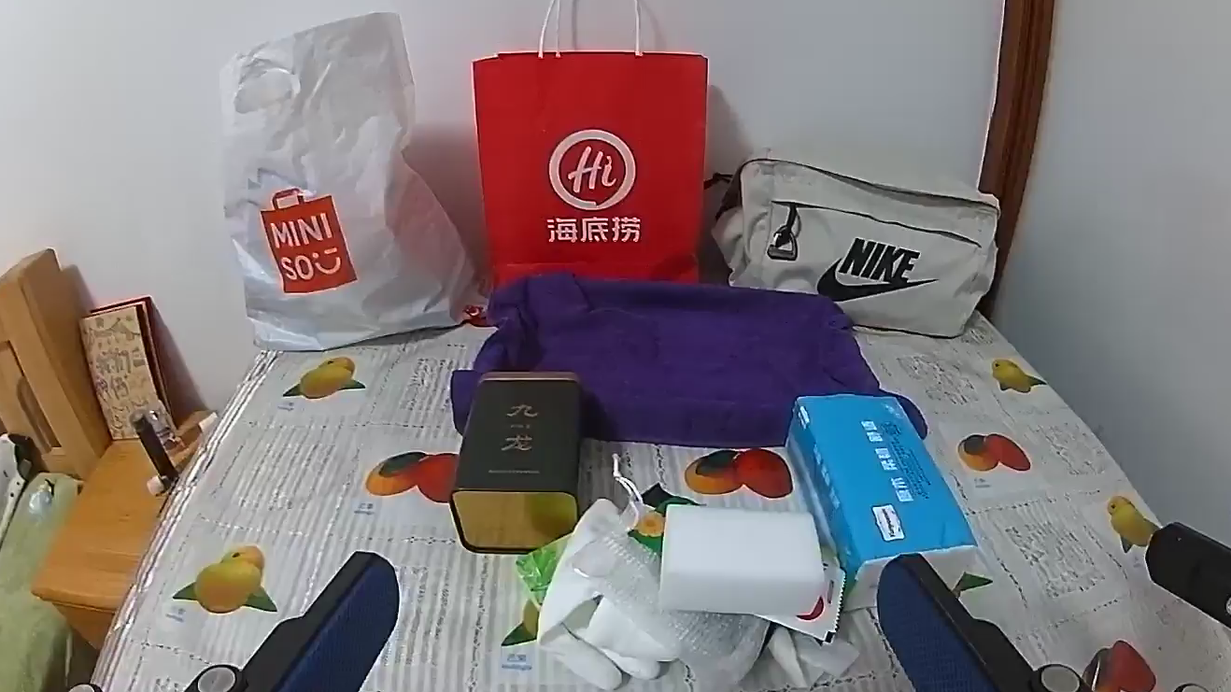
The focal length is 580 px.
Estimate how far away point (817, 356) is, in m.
0.558
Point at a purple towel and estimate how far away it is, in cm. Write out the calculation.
Position in the image: (714, 366)
Opposite edges: (480, 350), (873, 375)
Apparent size = √((873 - 480)² + (375 - 350)²) = 394 px
Actual size ≈ 35.1 cm
Depth = focal length · actual size / apparent size = 580 · 35.1 / 394 = 51.7 cm
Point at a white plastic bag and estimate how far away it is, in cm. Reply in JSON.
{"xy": [346, 244], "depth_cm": 45.8}
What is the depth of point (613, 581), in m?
0.286
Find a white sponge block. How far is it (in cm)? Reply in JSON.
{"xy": [724, 560], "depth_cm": 27.2}
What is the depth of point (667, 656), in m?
0.273
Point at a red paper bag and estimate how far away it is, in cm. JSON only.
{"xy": [589, 143], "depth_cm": 52.1}
